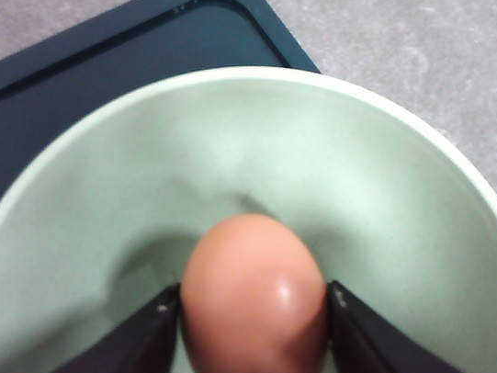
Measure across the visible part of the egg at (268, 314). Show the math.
True span ≈ 4.0 cm
Edge pixels: (183, 318), (326, 312)
Apparent span = √((326 - 183)² + (318 - 312)²) = 143 px
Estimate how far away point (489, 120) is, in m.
0.194
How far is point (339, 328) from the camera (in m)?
0.111
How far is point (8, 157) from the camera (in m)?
0.159
